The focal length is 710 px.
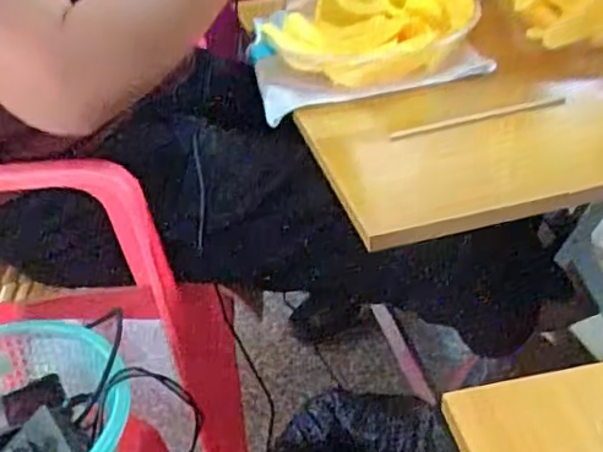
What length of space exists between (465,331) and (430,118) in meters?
0.315

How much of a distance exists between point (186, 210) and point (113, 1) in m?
0.232

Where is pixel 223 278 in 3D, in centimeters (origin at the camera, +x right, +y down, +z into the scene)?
(-8.7, 5.9, 78.5)

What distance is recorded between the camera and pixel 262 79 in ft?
2.514

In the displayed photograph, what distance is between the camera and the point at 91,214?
0.726 meters

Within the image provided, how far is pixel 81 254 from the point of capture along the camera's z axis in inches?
30.17

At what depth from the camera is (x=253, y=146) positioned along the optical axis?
716 mm

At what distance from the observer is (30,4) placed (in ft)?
1.918

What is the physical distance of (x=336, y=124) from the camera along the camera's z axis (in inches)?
26.20

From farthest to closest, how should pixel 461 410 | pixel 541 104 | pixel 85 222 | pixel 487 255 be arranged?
1. pixel 487 255
2. pixel 85 222
3. pixel 541 104
4. pixel 461 410

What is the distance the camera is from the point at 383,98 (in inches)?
27.45

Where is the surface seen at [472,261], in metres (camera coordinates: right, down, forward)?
(0.193, 0.041, 0.811)

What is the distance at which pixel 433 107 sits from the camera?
2.204 ft

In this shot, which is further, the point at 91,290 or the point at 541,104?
the point at 91,290

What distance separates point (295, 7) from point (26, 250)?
0.431m

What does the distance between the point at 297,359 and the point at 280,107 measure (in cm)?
53.2

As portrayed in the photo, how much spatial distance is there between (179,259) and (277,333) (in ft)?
1.501

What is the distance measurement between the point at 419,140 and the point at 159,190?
10.78 inches

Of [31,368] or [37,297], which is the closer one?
[31,368]

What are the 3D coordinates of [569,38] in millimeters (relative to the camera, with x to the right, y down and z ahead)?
(257, -180, 705)

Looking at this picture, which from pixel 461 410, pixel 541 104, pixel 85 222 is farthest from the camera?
pixel 85 222

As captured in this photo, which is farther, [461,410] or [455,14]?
[455,14]

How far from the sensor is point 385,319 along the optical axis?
850 mm
